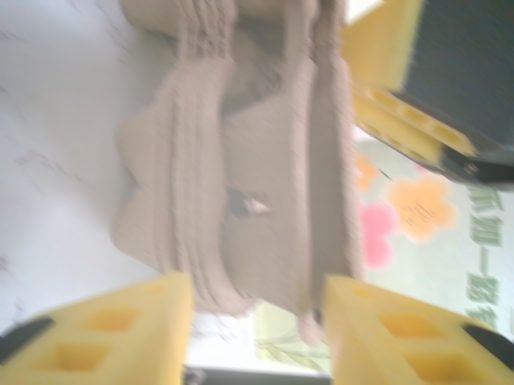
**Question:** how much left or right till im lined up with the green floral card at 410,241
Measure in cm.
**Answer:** 12.0 centimeters right.

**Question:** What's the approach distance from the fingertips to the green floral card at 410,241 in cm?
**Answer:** Approximately 13.2 centimeters.

